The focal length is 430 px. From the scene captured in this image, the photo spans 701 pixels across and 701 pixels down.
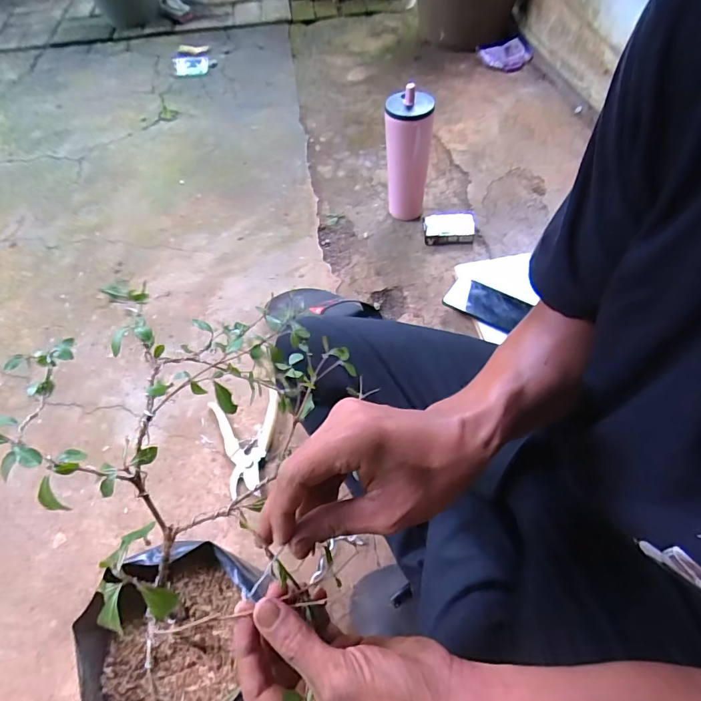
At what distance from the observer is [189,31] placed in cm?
159.6

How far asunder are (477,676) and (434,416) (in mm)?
146

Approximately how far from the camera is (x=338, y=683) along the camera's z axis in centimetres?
20.9

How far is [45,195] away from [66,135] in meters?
0.28

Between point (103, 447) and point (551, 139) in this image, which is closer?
point (103, 447)

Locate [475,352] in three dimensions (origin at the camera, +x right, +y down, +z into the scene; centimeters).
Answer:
(14.7, 0.3, 50.5)

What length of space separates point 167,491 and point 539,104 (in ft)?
4.26

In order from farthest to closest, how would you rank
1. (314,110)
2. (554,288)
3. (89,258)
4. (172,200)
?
(314,110), (172,200), (89,258), (554,288)

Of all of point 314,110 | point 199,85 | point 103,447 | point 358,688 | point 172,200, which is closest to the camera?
point 358,688

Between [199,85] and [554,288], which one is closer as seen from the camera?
[554,288]

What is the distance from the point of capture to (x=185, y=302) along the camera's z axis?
0.78 m

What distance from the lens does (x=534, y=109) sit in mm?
1154

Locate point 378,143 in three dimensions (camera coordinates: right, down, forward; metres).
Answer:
(0.069, -0.518, 1.070)

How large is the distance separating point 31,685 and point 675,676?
1.998 ft

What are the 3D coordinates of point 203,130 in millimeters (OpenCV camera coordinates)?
(-382, -574, 1117)

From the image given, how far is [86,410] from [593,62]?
1.35 m

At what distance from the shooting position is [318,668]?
21.6 cm

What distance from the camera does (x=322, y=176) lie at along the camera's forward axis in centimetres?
99.4

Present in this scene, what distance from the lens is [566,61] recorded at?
1127mm

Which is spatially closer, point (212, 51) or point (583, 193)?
point (583, 193)

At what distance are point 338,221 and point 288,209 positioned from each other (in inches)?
4.54

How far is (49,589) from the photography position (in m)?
0.52

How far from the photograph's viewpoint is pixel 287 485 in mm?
222
